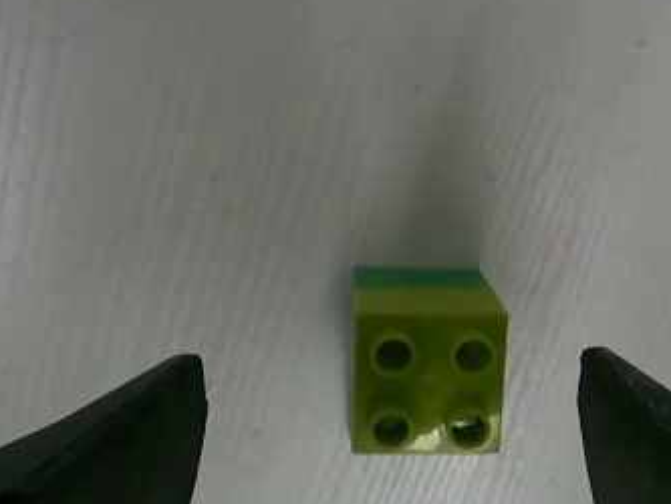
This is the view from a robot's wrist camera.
Question: Tell me the width of the green lego at (430, 327) in the real world.
1. 3.1 cm 2. 6.4 cm
Answer: 1

Question: Please report the distance between the lens and the green lego at (430, 327).
1. 10.0 cm 2. 3.7 cm 3. 16.5 cm 4. 6.1 cm
Answer: 3

